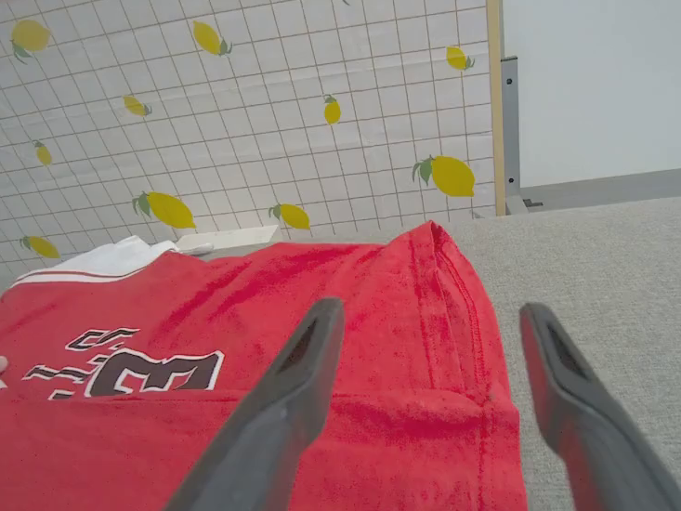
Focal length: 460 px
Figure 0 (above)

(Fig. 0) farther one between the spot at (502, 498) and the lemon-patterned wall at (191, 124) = lemon-patterned wall at (191, 124)
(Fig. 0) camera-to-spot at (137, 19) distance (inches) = 33.1
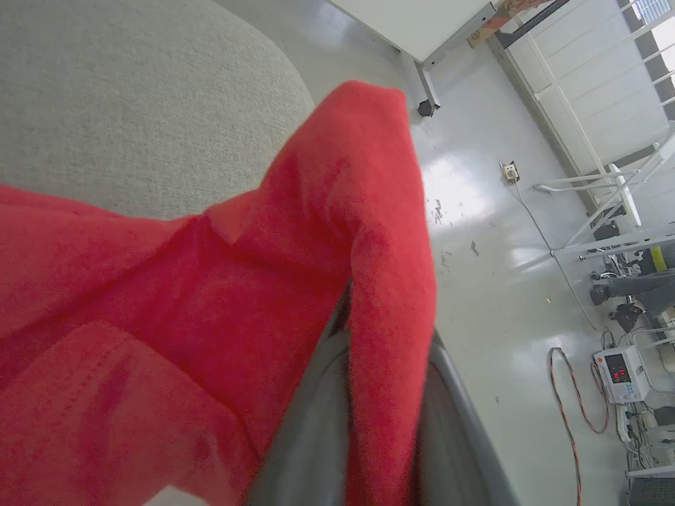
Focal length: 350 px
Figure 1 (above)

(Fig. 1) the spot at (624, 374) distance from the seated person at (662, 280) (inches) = 29.3
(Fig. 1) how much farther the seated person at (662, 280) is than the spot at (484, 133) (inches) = 13.0
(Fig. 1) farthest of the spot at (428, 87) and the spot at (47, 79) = spot at (428, 87)
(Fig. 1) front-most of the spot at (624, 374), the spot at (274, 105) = spot at (274, 105)
